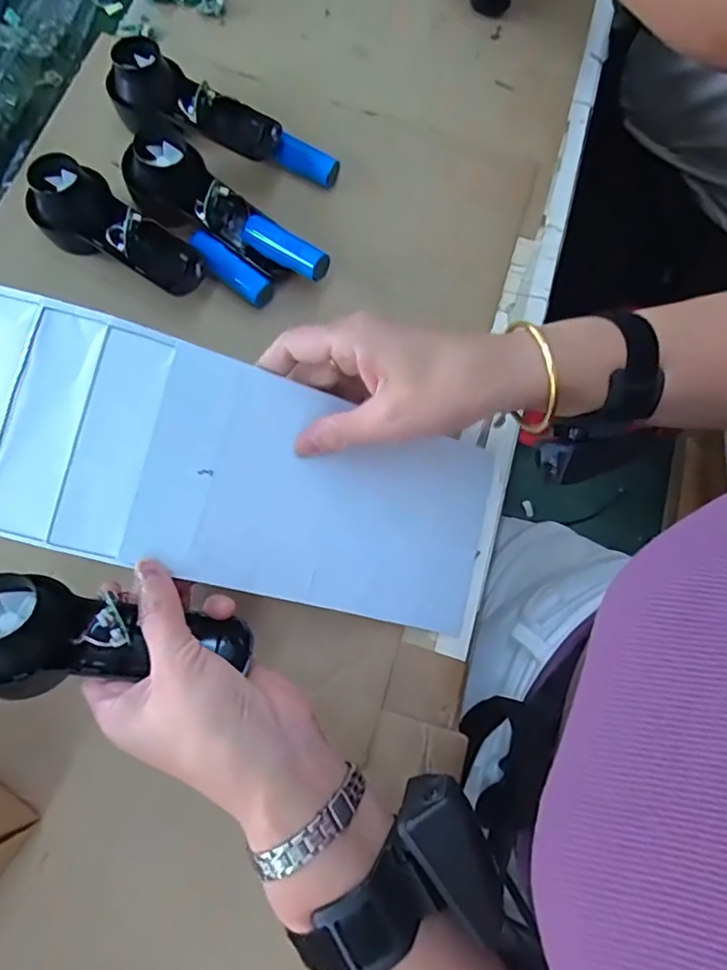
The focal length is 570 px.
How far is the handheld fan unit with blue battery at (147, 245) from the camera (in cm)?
43.8
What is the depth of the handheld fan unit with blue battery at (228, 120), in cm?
46.8
